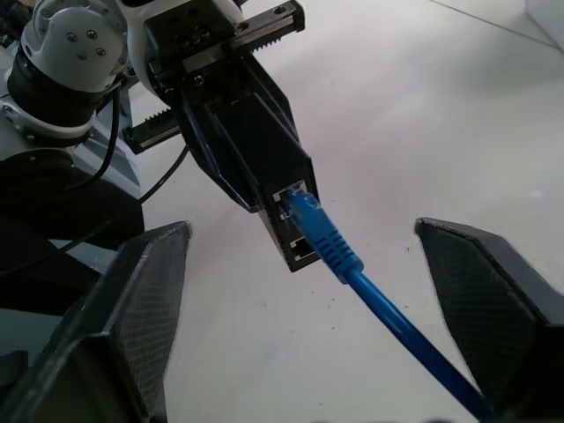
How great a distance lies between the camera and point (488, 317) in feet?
0.230

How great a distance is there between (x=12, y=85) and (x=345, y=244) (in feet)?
0.782

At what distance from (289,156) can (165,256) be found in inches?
2.01

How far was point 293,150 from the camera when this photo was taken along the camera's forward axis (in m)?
0.112

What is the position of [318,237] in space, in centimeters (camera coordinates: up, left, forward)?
(-0.7, -1.2, 10.0)

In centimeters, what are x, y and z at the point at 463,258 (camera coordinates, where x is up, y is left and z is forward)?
(-1.1, -4.2, 7.9)

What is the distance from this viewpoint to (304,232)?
10.3cm

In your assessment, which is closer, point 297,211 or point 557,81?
point 297,211

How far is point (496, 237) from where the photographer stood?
7.5 centimetres

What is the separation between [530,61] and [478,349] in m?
0.294

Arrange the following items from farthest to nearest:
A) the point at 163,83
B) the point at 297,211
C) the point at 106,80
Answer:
the point at 106,80 → the point at 163,83 → the point at 297,211

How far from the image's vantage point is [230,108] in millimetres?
122

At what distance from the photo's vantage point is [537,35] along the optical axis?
28.4 centimetres

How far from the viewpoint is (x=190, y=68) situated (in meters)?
0.143

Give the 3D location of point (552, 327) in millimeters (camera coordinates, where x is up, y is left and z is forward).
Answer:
(-19, -44, 56)

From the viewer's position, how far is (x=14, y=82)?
214 millimetres

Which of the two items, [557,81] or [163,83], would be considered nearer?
[163,83]

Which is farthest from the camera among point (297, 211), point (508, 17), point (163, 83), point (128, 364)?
point (508, 17)

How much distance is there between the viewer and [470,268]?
0.249 ft

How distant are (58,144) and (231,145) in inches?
7.87

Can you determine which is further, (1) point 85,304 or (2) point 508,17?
(2) point 508,17

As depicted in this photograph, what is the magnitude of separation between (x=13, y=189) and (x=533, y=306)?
31.4 centimetres
